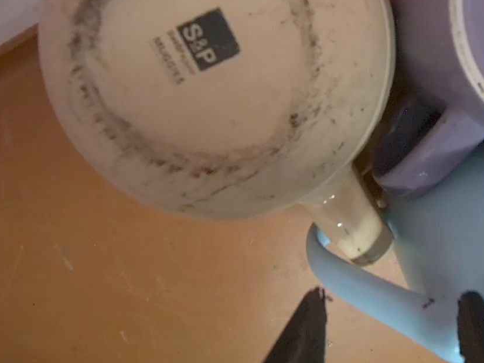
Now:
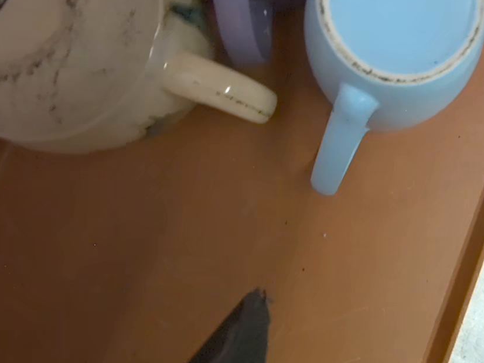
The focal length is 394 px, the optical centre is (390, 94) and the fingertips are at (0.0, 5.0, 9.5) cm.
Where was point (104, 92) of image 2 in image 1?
[252, 211]
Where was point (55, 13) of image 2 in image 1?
[270, 123]
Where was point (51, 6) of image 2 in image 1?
[269, 110]
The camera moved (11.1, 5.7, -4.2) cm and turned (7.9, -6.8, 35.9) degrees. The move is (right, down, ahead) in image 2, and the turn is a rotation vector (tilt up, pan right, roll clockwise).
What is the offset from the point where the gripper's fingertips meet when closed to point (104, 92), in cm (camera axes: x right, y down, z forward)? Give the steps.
Same point in image 1: (252, 211)
Lens distortion: small
Corrected for the turn = (252, 211) rotated by (-7.9, 6.8, -35.9) degrees = (407, 315)
Disparity in x = 407 − 104 = 303 px
Pixels from centre = 407 − 390 = 17 px
Depth = (focal length × move right − pixels from centre × move ahead) ÷ disparity = (394 × 11.1 − 17 × (-4.2)) ÷ 303 = (4373.4 − (-71.4)) ÷ 303 = 4444.8 ÷ 303 = 14.7 cm
Right of the camera = (x − centre x) × depth ÷ focal length = (104 − 390) × 14.7 ÷ 394 = -10.7 cm
Down from the camera = (y − centre y) × depth ÷ focal length = (92 − 94) × 14.7 ÷ 394 = -0.1 cm
From the fingertips = (right, down, depth) − fingertips = (-10.7, -0.1, 14.7) − (0.0, 5.0, 9.5) = (-10.7, -5.1, 5.2) cm
Between the fingers? no
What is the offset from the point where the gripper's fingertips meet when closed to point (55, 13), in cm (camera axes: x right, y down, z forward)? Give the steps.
Same point in image 1: (270, 123)
Lens distortion: small
Corrected for the turn = (270, 123) rotated by (-7.9, 6.8, -35.9) degrees = (370, 226)
Disparity in x = 370 − 55 = 315 px
Pixels from centre = 370 − 390 = -20 px
Depth = (focal length × move right − pixels from centre × move ahead) ÷ disparity = (394 × 11.1 − (-20) × (-4.2)) ÷ 315 = (4373.4 − 84) ÷ 315 = 4289.4 ÷ 315 = 13.6 cm
Right of the camera ≈ -11.6 cm
Down from the camera ≈ -2.6 cm
From the fingertips = (right, down, depth) − fingertips = (-11.6, -2.6, 13.6) − (0.0, 5.0, 9.5) = (-11.6, -7.6, 4.1) cm
Between the fingers? no
